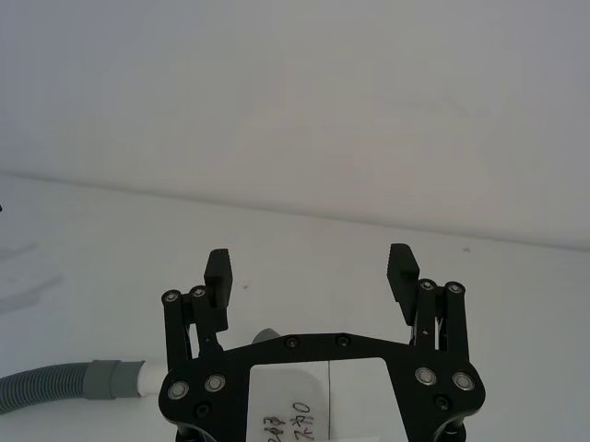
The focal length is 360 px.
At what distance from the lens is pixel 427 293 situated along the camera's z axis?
148 millimetres

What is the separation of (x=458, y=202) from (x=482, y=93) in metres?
0.133

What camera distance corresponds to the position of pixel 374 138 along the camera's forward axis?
41.6 centimetres

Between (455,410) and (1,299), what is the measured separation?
1.398ft

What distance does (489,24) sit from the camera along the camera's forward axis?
1.100 ft

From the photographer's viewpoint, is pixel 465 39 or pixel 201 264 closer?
pixel 465 39

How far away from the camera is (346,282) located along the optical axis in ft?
1.317

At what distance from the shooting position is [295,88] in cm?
40.5

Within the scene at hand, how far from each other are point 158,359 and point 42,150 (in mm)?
378

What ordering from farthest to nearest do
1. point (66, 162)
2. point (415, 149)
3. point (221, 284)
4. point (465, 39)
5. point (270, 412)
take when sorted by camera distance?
point (66, 162)
point (415, 149)
point (465, 39)
point (221, 284)
point (270, 412)

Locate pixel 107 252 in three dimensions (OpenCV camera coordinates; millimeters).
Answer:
(-223, 37, 423)

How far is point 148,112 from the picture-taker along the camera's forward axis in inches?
17.90

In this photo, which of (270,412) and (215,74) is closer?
(270,412)

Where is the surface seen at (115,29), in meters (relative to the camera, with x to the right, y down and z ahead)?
(-0.202, -0.214, 0.400)

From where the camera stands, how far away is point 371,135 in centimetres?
41.6

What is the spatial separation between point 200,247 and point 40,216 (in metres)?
0.226

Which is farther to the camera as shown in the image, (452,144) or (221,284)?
(452,144)

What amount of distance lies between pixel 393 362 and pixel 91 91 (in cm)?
48.7

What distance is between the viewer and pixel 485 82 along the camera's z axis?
36.1 centimetres

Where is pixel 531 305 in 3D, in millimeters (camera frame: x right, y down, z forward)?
(248, 89, 379)

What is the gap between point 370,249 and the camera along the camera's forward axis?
0.449 metres

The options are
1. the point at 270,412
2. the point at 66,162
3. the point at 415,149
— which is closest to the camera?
the point at 270,412

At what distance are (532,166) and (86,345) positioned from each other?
493 mm
